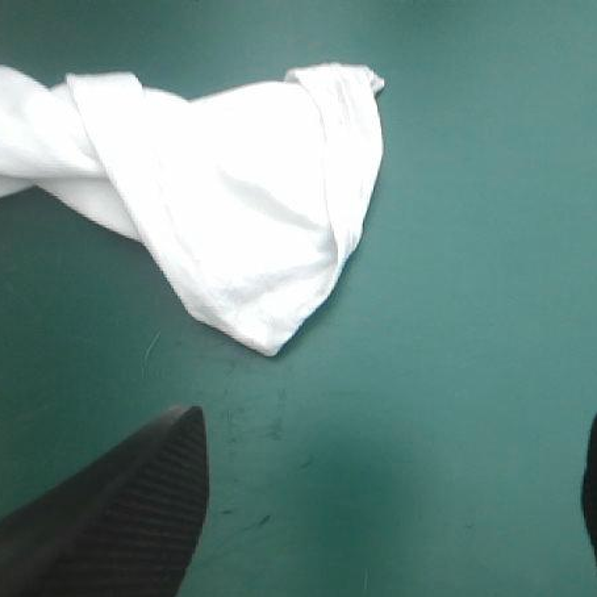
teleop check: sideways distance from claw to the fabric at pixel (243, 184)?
left by 8.2 cm

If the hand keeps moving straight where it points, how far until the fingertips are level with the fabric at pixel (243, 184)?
24.9 cm

